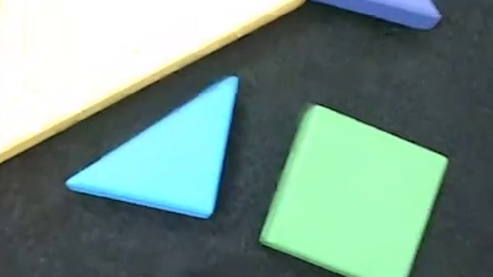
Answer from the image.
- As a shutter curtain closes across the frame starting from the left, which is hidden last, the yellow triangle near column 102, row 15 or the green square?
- the green square
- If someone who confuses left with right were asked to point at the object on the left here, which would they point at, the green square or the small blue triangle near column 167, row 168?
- the green square
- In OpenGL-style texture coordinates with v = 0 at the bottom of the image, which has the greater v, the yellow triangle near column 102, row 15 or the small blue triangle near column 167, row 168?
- the yellow triangle
